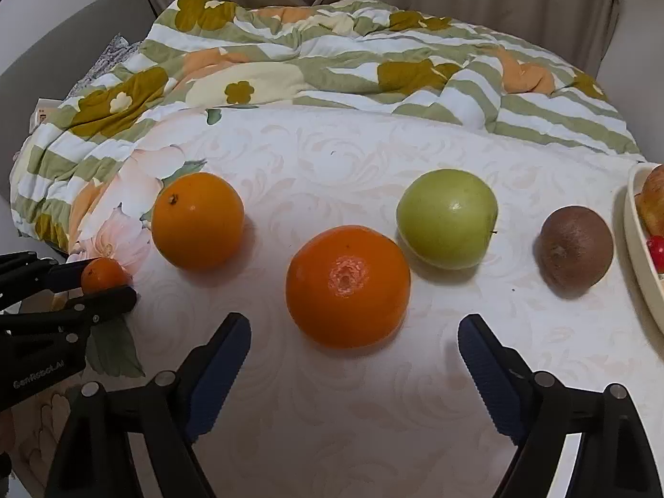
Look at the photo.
> If a robot asked for the leftmost of the brown kiwi and the deep-orange fruit at column 347, row 286 picked the brown kiwi, did it make a mistake?
[1] no
[2] yes
[2]
> Suppose a sheet of paper hides the photo's left half. Would most of the green apple be hidden?
[1] yes
[2] no
[2]
> Tap the green apple on its side farthest from the brown kiwi. Does it scoot right or left as the camera sees it?
[1] left
[2] right
[2]
